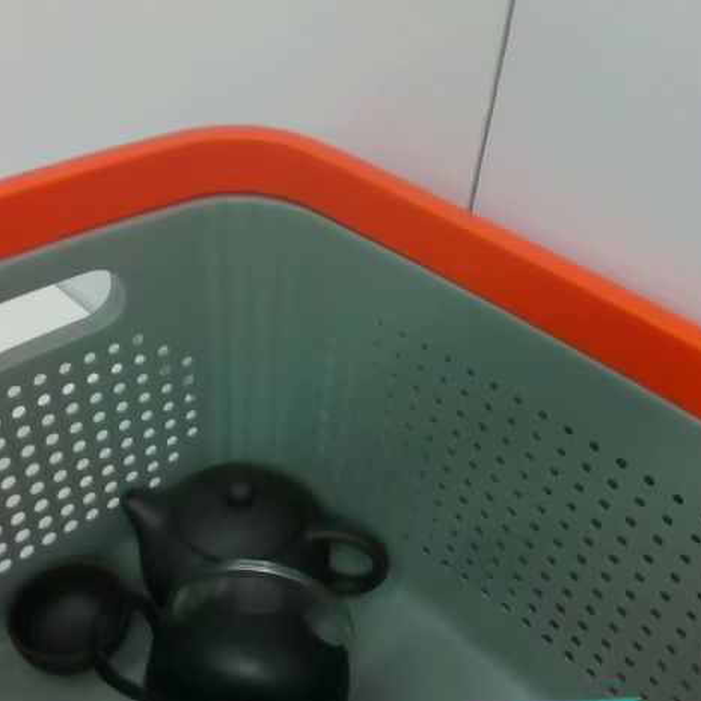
<question>Work out how far the black teapot at pixel (249, 528) is from the camera's viewpoint. [cm] A rough figure will do. Number only.</question>
<answer>38</answer>
<question>the small black teacup at pixel (70, 615) how wide
[cm] A rough figure will do. Number only.</question>
<answer>5</answer>
<question>Checking: how far is the small black teacup at pixel (70, 615) from my camera right now, in cm? A rough figure will do. Number only.</question>
<answer>39</answer>
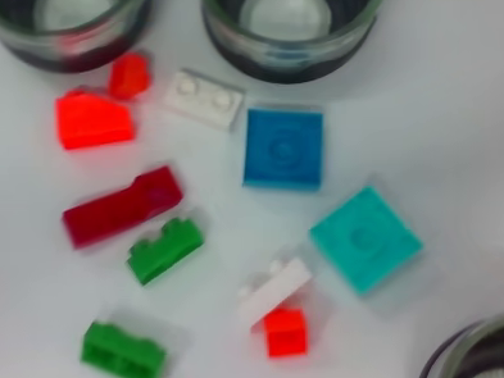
<question>Work out how far the teal block at pixel (366, 238) is from the camera's viewpoint. [cm] A rough figure will do. Number only.</question>
<answer>31</answer>
<question>the teal block at pixel (366, 238) how wide
[cm] A rough figure will do. Number only.</question>
<answer>3</answer>
